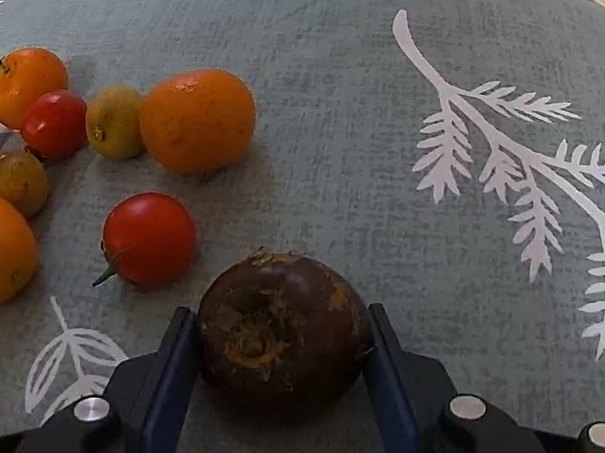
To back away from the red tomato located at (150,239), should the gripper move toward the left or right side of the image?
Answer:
Right
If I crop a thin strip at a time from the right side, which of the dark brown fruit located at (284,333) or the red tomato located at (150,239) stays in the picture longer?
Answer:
The red tomato
